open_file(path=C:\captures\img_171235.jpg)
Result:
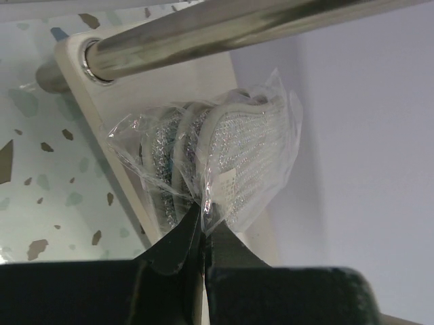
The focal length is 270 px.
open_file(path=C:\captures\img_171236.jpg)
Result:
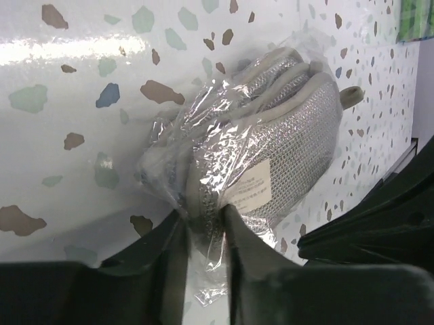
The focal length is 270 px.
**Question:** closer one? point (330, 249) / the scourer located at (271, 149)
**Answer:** The scourer located at (271, 149) is closer.

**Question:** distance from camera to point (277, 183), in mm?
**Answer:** I'd say 159 mm.

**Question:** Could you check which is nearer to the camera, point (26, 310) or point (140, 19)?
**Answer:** Point (26, 310) is in front.

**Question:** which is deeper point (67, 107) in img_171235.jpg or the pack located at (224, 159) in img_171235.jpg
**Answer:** Point (67, 107) in img_171235.jpg is more distant.

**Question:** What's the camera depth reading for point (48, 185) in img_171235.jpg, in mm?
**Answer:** Looks like 209 mm.

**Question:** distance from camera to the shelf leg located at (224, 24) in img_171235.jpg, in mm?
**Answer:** About 114 mm.

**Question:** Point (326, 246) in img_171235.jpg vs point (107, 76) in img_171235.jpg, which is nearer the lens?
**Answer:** Point (107, 76) in img_171235.jpg, by the look of it.

